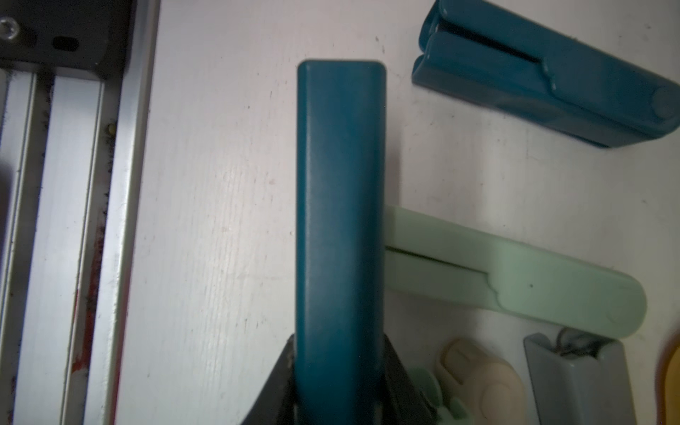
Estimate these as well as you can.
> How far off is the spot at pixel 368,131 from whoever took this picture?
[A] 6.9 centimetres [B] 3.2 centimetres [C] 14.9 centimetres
A
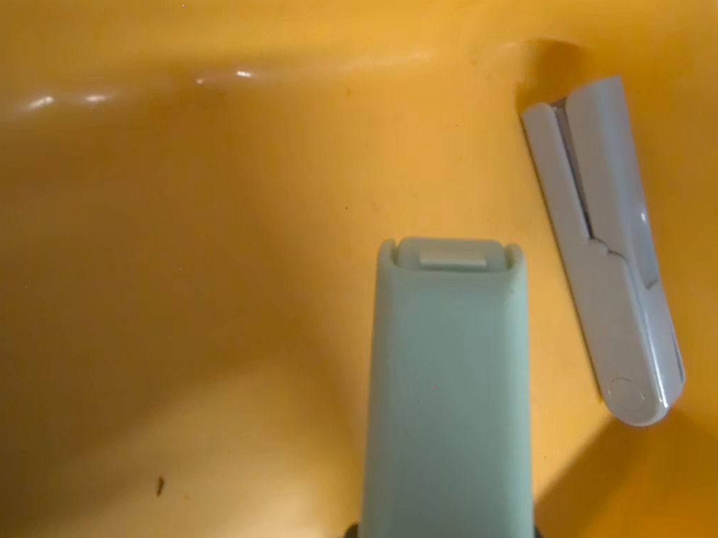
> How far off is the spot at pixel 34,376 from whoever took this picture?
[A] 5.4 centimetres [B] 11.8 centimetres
B
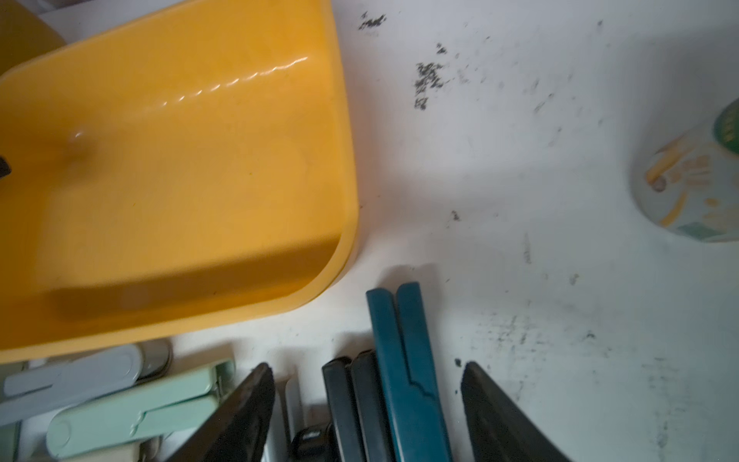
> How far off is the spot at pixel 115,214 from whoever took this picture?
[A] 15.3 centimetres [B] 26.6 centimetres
B
